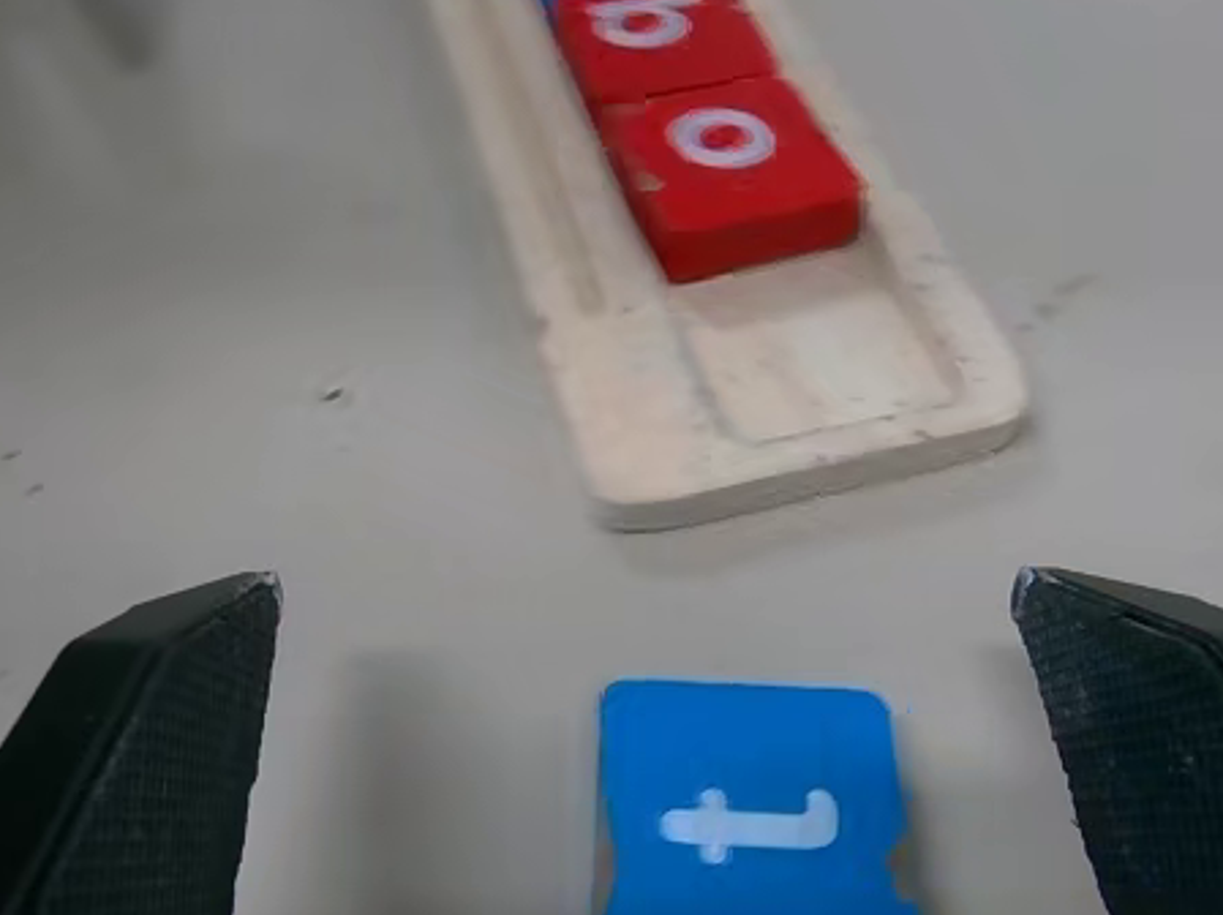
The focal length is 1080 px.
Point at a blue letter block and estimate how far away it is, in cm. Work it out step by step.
Pixel: (750, 796)
Opposite edges: (599, 839), (893, 849)
Span in the image = √((893 - 599)² + (849 - 839)²) = 294 px
Actual span ≈ 2.8 cm
Distance = focal length · actual span / span in the image = 1080 · 2.8 / 294 = 10.3 cm
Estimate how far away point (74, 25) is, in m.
0.196
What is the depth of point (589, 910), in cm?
10.5
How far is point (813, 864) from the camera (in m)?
0.101
